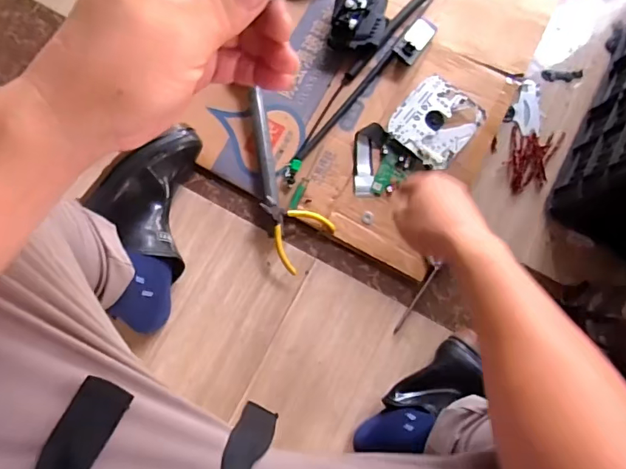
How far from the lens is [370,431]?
653 mm

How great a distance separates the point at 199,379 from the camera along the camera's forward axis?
0.69 m

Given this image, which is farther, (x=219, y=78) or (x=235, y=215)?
(x=235, y=215)

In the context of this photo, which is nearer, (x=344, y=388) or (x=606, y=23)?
(x=344, y=388)

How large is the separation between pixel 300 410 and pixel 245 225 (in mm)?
291

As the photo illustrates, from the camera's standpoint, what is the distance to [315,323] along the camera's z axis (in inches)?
28.37

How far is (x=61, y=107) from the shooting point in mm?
200

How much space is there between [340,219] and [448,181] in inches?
11.35

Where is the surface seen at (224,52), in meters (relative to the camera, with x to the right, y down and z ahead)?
(-0.050, -0.102, 0.267)

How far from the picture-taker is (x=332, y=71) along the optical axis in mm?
769

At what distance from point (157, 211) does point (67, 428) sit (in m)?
0.44

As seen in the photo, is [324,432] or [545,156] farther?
[545,156]

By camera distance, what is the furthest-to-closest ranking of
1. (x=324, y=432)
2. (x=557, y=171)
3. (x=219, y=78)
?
1. (x=557, y=171)
2. (x=324, y=432)
3. (x=219, y=78)

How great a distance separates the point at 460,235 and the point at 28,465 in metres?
0.34

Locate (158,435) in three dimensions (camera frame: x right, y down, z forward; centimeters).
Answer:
(-10.2, 13.2, 31.3)

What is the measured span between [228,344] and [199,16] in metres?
0.57

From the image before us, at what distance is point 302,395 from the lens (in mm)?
706

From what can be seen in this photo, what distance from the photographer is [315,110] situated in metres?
0.76

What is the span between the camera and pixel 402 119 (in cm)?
73.6

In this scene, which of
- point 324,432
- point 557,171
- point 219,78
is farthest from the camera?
point 557,171

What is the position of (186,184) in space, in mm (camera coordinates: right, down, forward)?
(-195, -77, 735)

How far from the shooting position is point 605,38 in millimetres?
817

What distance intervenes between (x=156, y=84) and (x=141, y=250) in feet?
1.53
